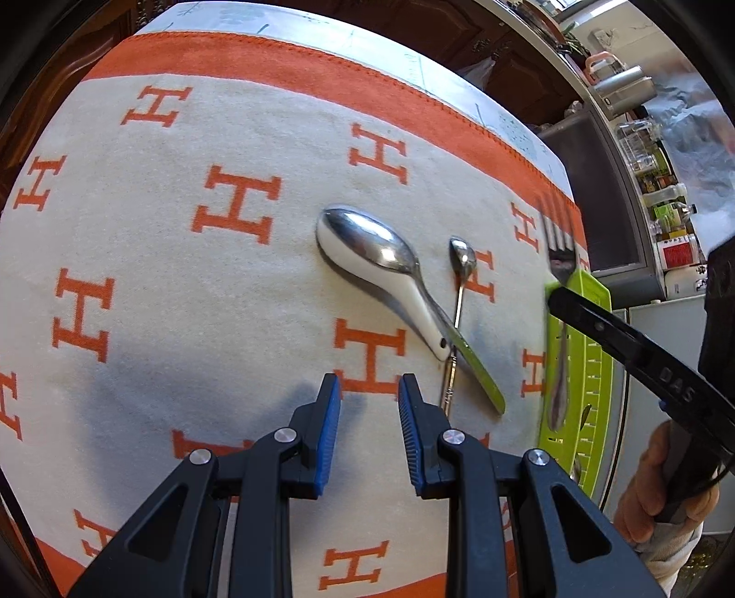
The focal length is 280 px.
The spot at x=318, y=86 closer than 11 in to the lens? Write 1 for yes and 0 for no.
1
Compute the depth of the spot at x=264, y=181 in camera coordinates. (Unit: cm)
It's 14.6 cm away.
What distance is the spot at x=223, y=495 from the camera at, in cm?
The camera is 6.0 cm from the spot at x=223, y=495.
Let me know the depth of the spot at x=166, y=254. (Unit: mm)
It's 119 mm away.
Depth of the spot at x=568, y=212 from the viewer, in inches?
Its depth is about 12.4 in.
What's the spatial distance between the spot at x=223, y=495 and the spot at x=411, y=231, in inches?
Looks like 7.0 in.
